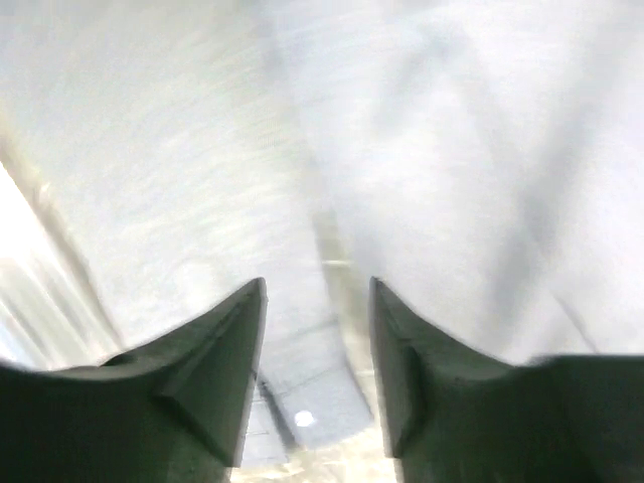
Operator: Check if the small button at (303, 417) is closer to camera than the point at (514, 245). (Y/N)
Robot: N.
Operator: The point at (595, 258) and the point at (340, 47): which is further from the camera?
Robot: The point at (595, 258).
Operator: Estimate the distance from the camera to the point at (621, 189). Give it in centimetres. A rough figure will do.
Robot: Approximately 22 centimeters.
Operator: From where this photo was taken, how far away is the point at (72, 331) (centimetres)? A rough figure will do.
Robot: Approximately 25 centimeters.
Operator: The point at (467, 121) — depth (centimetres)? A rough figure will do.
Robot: Approximately 21 centimeters.
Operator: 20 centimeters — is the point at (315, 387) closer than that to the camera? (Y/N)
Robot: N.
